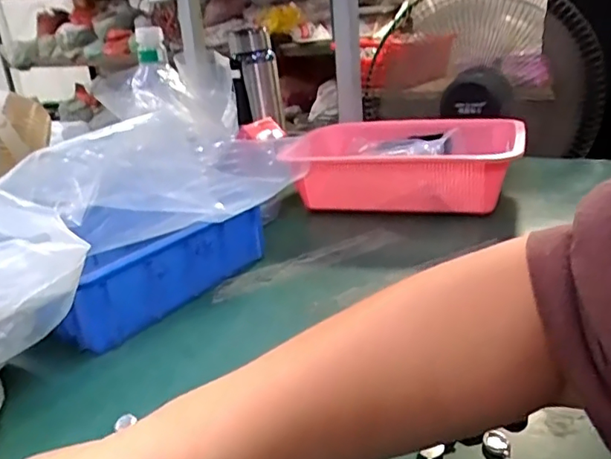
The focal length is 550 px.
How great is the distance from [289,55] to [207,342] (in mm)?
1520

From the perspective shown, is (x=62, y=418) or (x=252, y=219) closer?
(x=62, y=418)

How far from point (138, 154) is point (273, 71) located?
0.834 ft

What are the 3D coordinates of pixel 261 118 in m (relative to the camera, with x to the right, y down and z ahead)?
(-0.066, -0.165, 0.823)

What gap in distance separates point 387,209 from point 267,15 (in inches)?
48.83

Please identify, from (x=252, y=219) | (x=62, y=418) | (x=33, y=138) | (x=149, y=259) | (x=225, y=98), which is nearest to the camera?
(x=62, y=418)

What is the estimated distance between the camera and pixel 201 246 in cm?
53.0

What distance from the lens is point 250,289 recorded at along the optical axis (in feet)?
1.752

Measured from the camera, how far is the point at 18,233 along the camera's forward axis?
345 millimetres

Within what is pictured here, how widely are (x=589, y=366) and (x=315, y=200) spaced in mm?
481

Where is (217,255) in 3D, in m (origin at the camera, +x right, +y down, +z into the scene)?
(-0.088, 0.026, 0.555)

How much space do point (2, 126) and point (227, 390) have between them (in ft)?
2.185

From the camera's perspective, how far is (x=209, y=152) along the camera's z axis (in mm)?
676

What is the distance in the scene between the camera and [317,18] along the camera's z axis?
1.864 meters

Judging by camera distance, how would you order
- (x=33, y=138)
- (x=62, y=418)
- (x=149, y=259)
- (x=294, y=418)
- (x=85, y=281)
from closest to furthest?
(x=294, y=418), (x=62, y=418), (x=85, y=281), (x=149, y=259), (x=33, y=138)

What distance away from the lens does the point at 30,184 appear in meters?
0.654

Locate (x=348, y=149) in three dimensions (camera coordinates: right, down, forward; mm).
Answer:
(65, -119, 825)

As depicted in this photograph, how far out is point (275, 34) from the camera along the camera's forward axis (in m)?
1.799

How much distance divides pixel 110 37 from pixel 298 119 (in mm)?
927

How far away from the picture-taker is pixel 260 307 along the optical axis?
19.51 inches

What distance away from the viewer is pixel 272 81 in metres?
0.822

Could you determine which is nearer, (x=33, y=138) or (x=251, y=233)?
(x=251, y=233)

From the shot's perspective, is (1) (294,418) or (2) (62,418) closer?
(1) (294,418)
